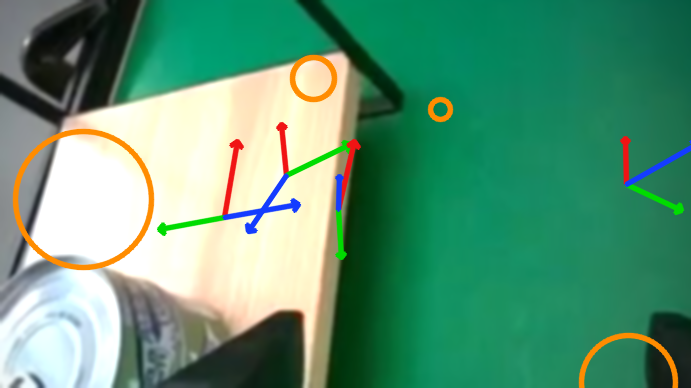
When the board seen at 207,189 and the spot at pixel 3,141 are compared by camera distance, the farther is the spot at pixel 3,141.
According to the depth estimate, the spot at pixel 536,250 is 11.3 in from the camera.
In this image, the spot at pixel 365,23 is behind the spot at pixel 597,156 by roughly 4.1 in.
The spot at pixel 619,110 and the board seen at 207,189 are 7.4 in apart.
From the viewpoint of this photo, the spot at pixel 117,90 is 19.2 in away.
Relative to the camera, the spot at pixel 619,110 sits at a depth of 11.5 in.
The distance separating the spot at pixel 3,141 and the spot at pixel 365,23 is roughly 83.6 in.
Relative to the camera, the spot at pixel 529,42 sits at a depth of 13.0 in.
